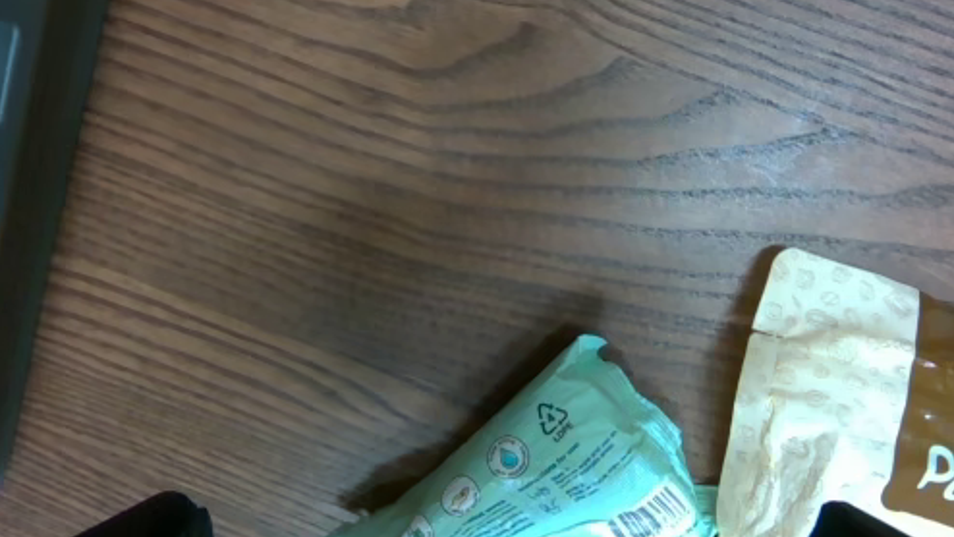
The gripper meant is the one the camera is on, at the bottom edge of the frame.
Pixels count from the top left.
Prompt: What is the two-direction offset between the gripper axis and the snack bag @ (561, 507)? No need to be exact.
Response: 2 centimeters right and 7 centimeters down

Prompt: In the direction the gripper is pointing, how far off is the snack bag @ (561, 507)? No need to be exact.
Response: roughly 8 centimeters

